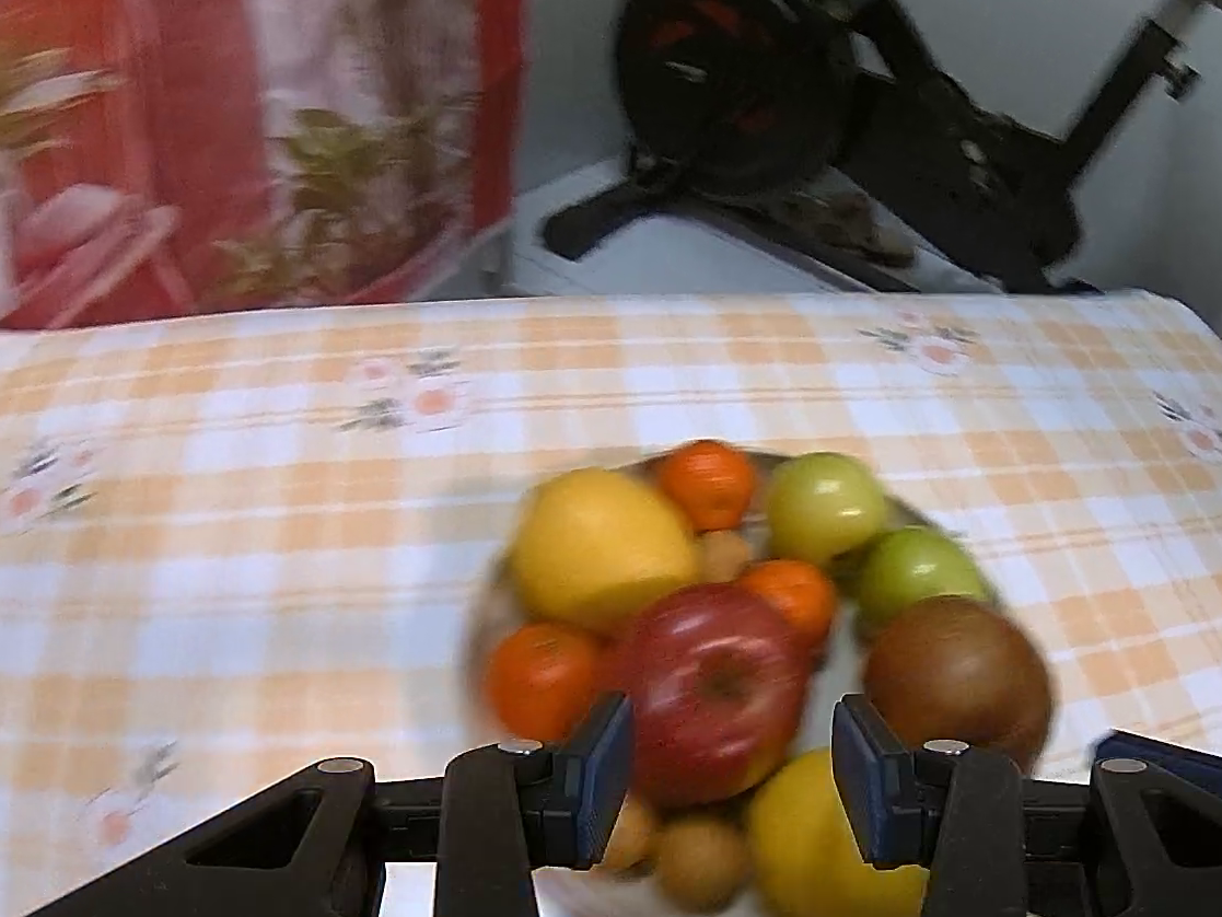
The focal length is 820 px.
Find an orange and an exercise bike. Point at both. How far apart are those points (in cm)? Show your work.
Orange: pixel (712, 480), depth ≈ 30.0 cm
Exercise bike: pixel (743, 80), depth ≈ 117.1 cm
Difference in the image plane ≈ 68.4 cm
Depth difference = 117.1 - 30.0 = 87.1 cm
Distance = √(difference in the image plane² + depth difference²) = √(68.4² + 87.1²) = 110.7 cm
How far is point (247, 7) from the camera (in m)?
0.48
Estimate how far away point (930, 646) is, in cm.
23.3
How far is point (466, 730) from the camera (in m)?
0.26
